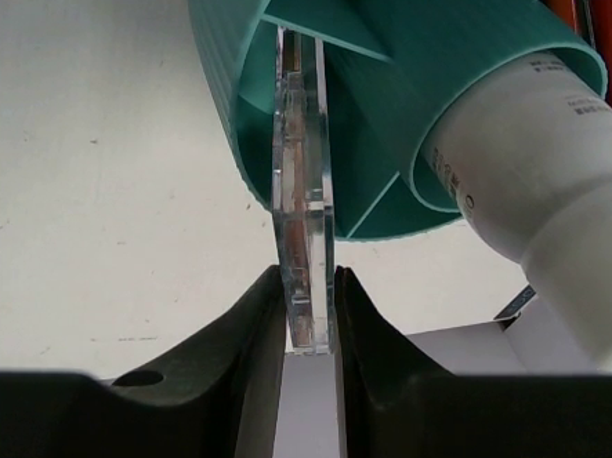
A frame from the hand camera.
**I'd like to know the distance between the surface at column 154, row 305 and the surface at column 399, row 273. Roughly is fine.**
Estimated: 20 cm.

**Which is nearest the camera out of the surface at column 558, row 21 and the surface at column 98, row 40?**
That would be the surface at column 558, row 21.

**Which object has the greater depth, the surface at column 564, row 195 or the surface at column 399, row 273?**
The surface at column 399, row 273, I'd say.

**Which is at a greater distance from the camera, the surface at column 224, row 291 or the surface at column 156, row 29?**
I think the surface at column 224, row 291.

